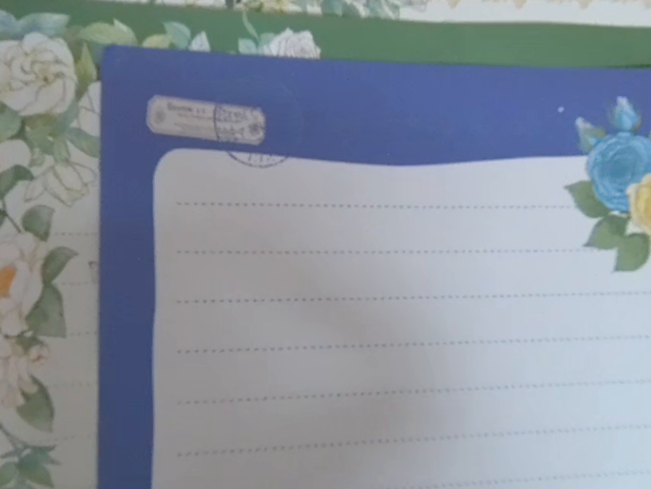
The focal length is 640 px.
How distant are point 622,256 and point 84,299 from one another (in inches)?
4.44

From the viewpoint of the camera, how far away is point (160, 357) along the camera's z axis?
0.125m

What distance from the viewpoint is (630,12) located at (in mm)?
143

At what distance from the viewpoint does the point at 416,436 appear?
0.131 meters

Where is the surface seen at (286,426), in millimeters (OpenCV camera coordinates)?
(-8, 35, 128)

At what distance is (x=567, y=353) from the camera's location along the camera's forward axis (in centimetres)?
13.6

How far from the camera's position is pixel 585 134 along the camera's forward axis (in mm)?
139

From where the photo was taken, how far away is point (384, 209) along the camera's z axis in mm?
133

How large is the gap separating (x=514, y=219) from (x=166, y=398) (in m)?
0.080

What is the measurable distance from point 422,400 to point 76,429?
0.068m

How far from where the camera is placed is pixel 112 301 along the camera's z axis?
12.5 cm

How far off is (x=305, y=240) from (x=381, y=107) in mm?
31

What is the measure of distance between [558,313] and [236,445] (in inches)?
2.86

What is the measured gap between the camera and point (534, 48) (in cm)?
14.0

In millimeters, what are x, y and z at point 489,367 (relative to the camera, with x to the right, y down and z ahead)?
(35, 25, 134)

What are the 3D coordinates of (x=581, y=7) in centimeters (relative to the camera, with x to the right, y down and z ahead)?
(5.7, -4.9, 14.1)

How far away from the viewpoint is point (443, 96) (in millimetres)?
136
